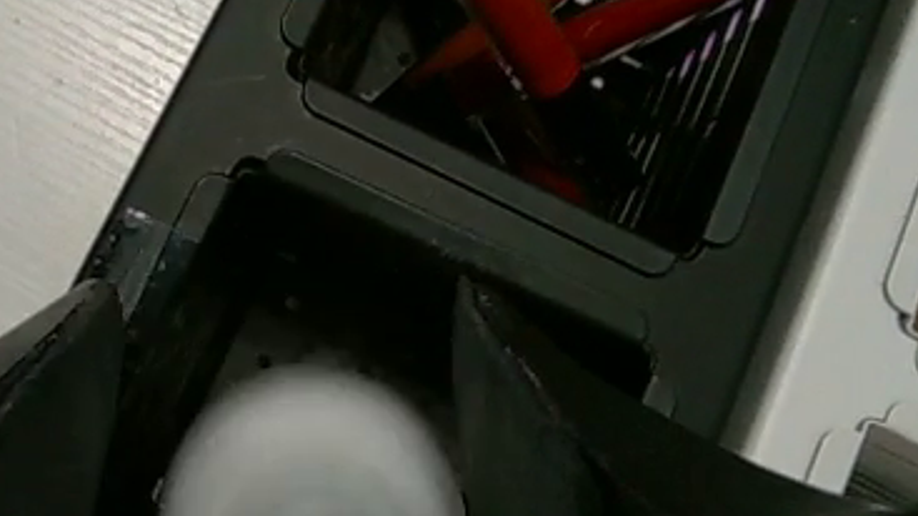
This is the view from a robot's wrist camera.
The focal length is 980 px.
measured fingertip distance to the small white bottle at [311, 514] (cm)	3
